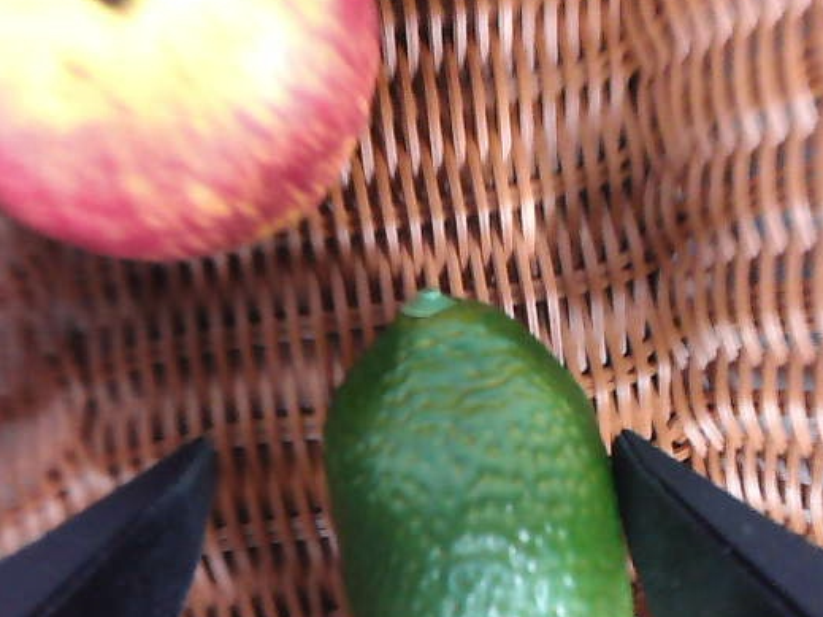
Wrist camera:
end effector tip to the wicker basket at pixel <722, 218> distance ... 0.080 metres
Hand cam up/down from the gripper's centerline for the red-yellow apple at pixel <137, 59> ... Up
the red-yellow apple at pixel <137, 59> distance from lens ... 0.091 metres
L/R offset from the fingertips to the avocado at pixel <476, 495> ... Right: 0.008 metres
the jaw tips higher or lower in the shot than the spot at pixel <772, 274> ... Lower
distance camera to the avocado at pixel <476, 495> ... 0.107 metres
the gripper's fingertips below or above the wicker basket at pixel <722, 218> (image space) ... Below
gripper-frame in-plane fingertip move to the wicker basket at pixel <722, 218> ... Right: 0.062 metres; up: 0.031 metres
